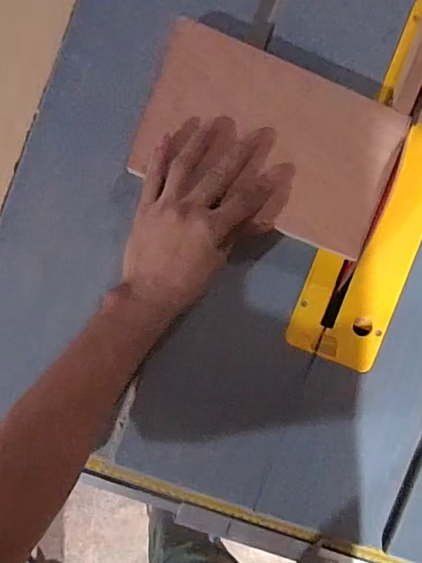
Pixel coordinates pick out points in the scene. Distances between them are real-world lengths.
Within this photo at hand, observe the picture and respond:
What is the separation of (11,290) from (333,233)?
1.012 ft

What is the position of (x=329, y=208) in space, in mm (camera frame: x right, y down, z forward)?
(113, -68, 443)

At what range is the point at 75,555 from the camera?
113.8 centimetres

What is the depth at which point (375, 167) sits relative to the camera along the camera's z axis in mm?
439

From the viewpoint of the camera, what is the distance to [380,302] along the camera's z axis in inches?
18.14

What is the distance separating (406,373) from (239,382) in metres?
0.172

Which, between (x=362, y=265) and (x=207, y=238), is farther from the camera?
(x=362, y=265)

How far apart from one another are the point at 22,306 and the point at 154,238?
0.488 ft

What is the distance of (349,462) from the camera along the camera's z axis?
1.499 ft

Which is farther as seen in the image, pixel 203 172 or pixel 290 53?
pixel 290 53

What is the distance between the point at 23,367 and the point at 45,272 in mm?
92

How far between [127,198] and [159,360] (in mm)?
159

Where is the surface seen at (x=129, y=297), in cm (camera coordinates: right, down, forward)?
(-6.8, 1.5, 39.2)

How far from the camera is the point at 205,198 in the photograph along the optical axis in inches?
15.60

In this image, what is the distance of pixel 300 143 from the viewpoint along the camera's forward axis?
17.07 inches

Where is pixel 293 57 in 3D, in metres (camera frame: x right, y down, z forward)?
(0.079, -0.211, 0.455)

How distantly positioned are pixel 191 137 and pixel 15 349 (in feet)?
0.831

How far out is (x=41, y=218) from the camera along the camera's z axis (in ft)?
1.431

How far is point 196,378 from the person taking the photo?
0.452m

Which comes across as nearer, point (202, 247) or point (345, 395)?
point (202, 247)

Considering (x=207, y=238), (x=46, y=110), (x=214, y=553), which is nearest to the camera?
(x=207, y=238)

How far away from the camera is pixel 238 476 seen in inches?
17.87

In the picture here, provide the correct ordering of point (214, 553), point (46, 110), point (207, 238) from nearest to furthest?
point (207, 238)
point (46, 110)
point (214, 553)
